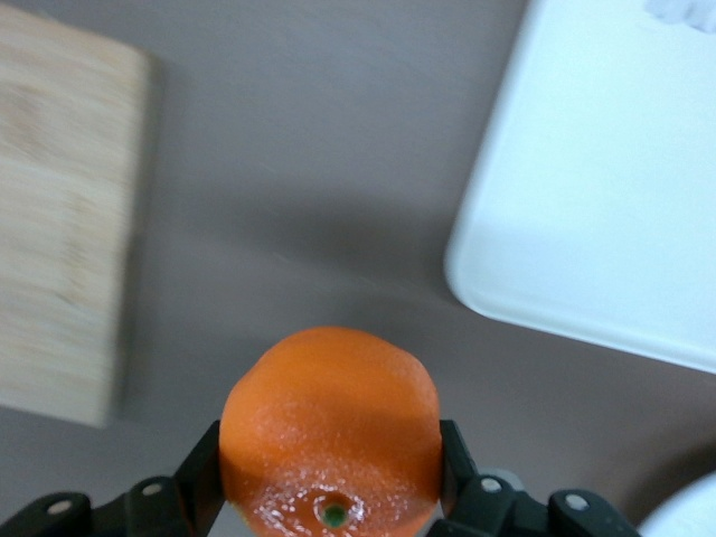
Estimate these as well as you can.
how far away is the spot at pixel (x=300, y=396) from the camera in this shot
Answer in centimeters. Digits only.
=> 13.2
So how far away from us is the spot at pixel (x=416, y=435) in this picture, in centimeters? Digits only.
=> 13.4
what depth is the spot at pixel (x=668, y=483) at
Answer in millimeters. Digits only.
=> 321
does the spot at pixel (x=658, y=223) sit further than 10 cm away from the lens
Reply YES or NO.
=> YES
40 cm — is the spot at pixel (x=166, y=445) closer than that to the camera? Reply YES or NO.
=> YES
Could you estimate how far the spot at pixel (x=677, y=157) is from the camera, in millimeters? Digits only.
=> 244
